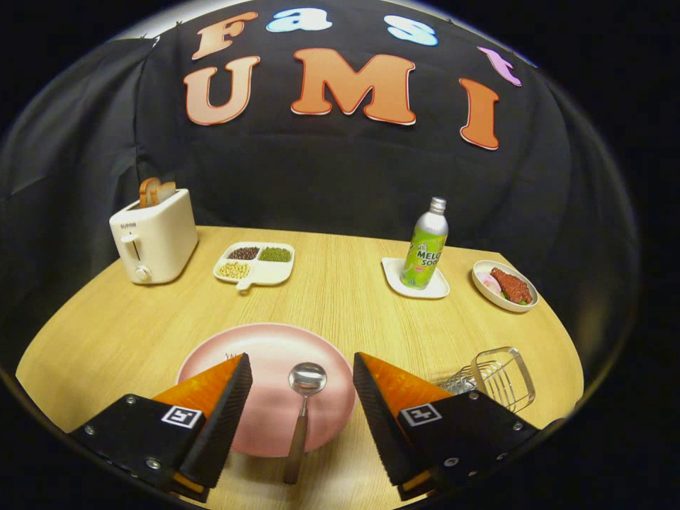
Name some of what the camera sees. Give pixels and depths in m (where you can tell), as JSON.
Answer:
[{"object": "metal spoon", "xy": [302, 411], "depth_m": 0.179}, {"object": "cream toaster", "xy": [154, 241], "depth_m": 0.303}, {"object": "pink plate", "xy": [268, 347], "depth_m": 0.264}, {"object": "wire cutlery holder", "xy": [499, 379]}, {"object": "green soda bottle", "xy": [426, 244], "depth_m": 0.380}]

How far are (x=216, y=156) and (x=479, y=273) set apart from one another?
838mm

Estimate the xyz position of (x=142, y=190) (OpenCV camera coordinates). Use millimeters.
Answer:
(-380, -155, 316)

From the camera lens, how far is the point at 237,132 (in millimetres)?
568

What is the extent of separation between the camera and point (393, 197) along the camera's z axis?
2.179 ft

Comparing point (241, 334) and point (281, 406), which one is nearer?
point (281, 406)

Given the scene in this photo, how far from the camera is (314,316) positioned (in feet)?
1.121

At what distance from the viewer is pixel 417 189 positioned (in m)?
0.650

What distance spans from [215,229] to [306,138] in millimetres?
406

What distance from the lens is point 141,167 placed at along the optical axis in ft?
1.882

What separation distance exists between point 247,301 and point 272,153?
0.507 meters

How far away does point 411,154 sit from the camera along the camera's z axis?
59.9 cm

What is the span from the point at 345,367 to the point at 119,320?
0.368 meters

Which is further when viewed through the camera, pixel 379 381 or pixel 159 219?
pixel 159 219

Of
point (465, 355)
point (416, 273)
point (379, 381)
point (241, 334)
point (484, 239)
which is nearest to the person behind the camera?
point (379, 381)

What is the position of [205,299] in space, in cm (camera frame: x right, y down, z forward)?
(-22.4, 8.7, 33.7)

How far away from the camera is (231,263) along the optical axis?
0.427 metres

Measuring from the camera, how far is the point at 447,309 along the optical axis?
15.38 inches
